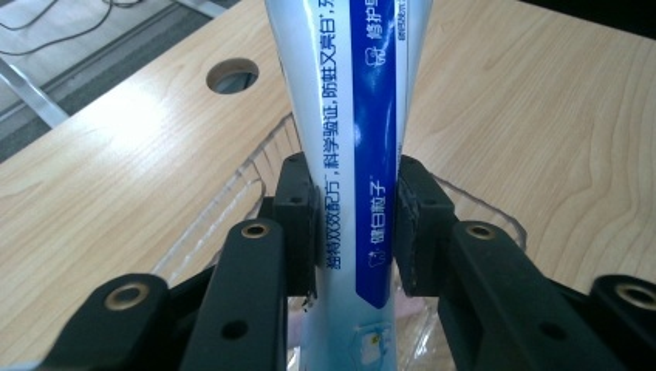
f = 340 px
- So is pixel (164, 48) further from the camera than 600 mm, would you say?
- yes
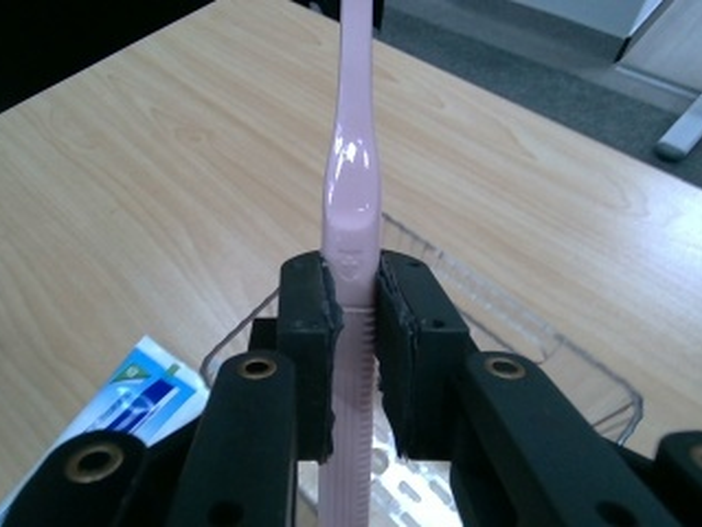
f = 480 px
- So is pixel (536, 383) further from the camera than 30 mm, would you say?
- yes
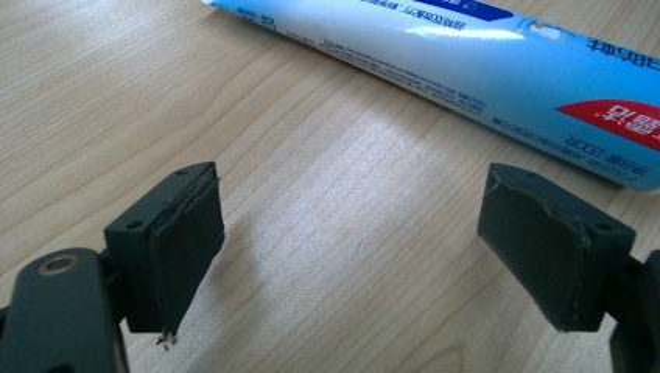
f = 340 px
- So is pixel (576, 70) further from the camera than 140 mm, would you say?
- no
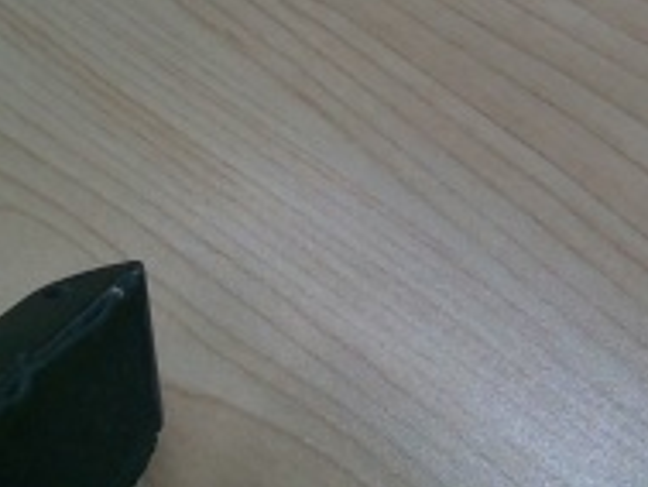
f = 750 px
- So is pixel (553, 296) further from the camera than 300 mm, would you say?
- no
